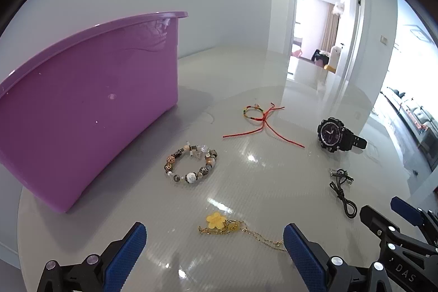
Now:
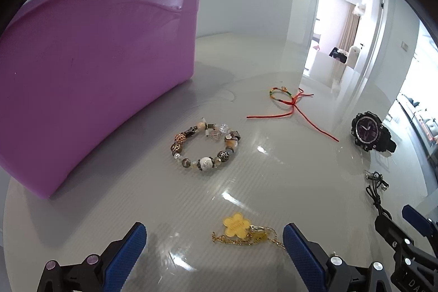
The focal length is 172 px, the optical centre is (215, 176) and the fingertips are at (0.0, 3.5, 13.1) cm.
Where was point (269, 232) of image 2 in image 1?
[240, 223]
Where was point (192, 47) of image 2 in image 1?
[175, 77]
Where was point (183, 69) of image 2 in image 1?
[168, 98]
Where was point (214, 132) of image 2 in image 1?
[197, 152]
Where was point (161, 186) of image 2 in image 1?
[159, 197]
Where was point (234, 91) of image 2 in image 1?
[213, 114]
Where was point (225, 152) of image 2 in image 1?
[205, 167]
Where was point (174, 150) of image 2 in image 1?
[167, 168]
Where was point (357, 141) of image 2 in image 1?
[322, 145]
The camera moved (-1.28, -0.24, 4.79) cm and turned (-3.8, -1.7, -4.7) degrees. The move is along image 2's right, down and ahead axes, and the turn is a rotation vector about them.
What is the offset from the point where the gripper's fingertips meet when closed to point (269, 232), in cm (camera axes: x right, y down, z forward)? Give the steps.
Match in image 1: (240, 223)
Lens distortion: too large to triangulate
Depth ≈ 11.9 cm
Right of the camera ≈ 4.1 cm
Down from the camera ≈ 4.2 cm
Offset = (right, down, depth) − fingertips = (4.1, 4.2, 11.9) − (0.0, 3.5, 13.1) = (4.1, 0.7, -1.2) cm
Would the fingertips close on that exact spot? maybe
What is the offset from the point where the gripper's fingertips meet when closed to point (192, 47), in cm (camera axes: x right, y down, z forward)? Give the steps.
Match in image 1: (175, 77)
Lens distortion: too large to triangulate
Depth ≈ 20.1 cm
Right of the camera ≈ -3.3 cm
Down from the camera ≈ -19.1 cm
Offset = (right, down, depth) − fingertips = (-3.3, -19.1, 20.1) − (0.0, 3.5, 13.1) = (-3.3, -22.6, 7.0) cm
Would the fingertips close on that exact spot? no
